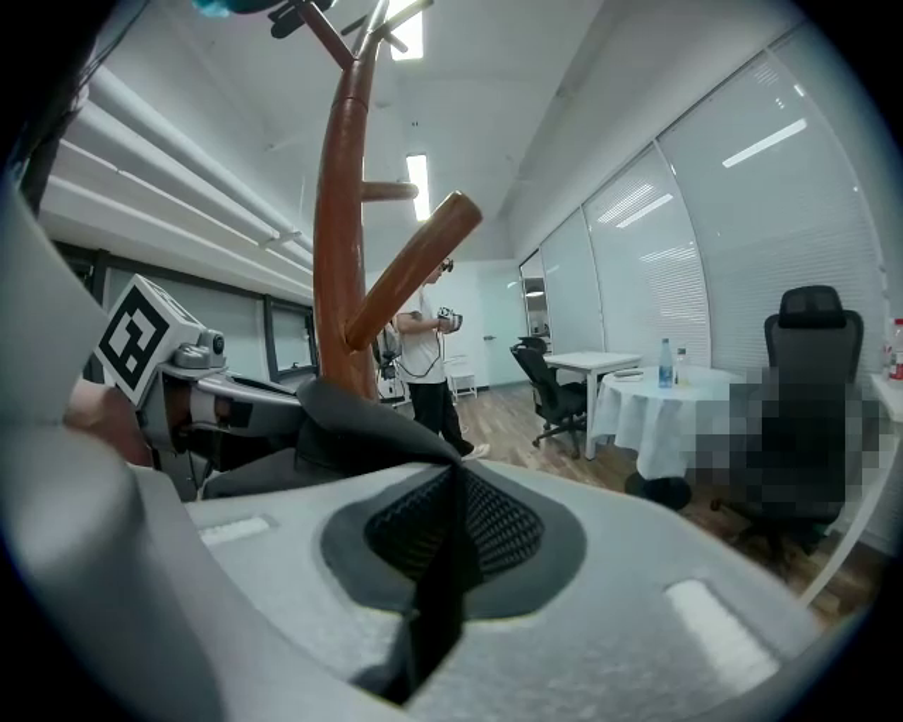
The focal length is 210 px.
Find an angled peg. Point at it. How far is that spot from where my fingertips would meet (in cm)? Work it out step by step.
Where the fingertips would meet: at (441, 455), depth ≈ 10.7 cm
Angled peg: at (416, 270), depth ≈ 9.2 cm
Forward = object depth − fingertip depth = 9.2 − 10.7 = -1.5 cm
Right of the fingertips ≈ -1.0 cm
Down from the fingertips ≈ -9.1 cm
Distance = √(forward² + right² + down²) = √((-1.5)² + (-1.0)² + (-9.1)²) = 9.3 cm
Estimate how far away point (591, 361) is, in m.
1.569
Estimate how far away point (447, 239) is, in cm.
8.5
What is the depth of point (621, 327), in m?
1.716
